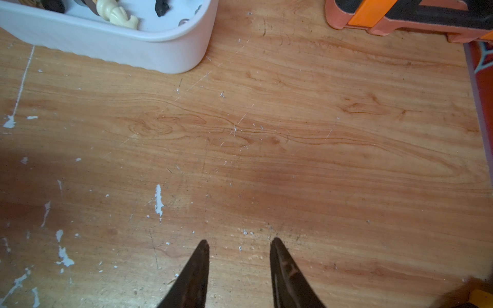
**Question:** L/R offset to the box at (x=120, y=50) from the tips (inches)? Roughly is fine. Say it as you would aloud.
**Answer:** Five inches left

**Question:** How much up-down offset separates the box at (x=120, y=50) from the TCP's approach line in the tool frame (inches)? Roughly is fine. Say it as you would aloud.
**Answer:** Four inches up

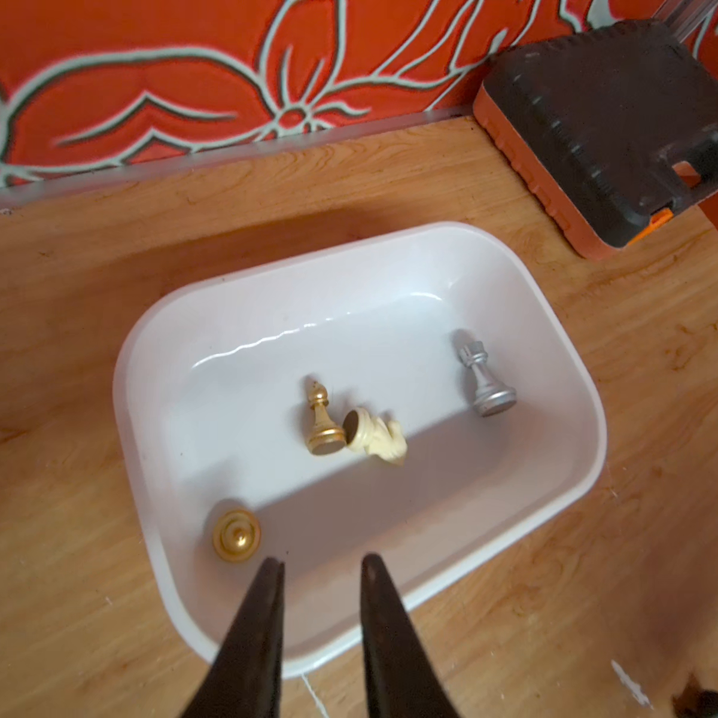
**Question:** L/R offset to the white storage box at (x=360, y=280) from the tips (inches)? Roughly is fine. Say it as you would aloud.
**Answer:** One inch right

